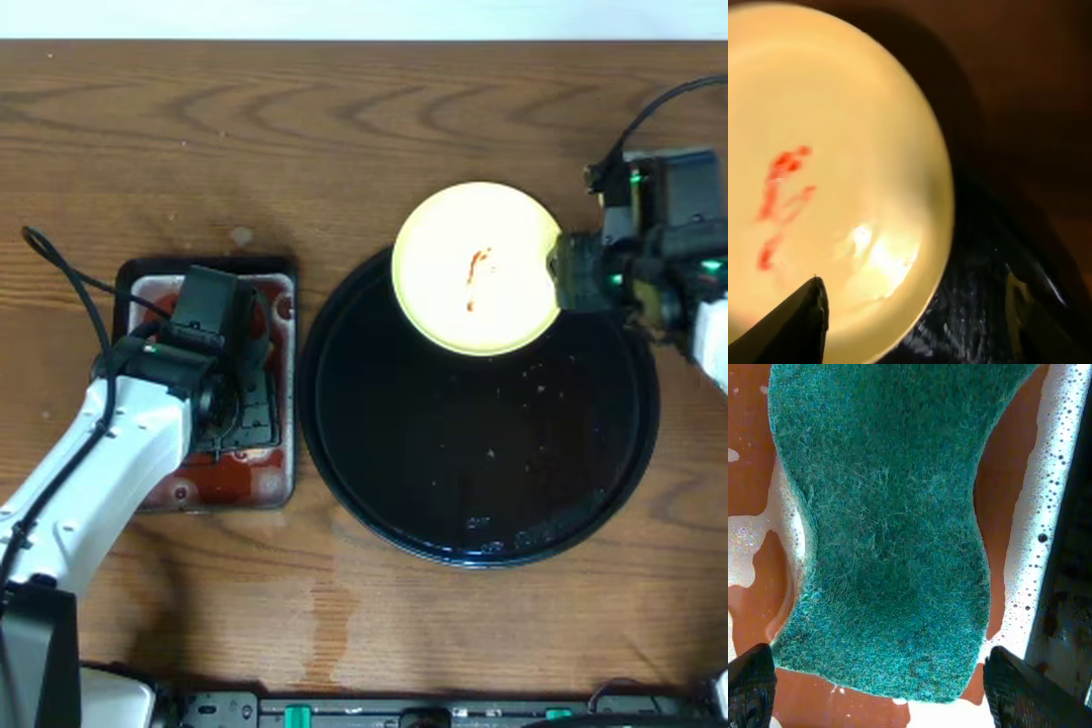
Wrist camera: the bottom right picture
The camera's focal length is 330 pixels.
Say the depth of the green sponge @ (x=878, y=527).
=> That's 9.7 centimeters.
how to center the jaws on the green sponge @ (x=878, y=527)? left or right, up or down, how much
=> About 0.0 centimeters to the right and 3.5 centimeters up.
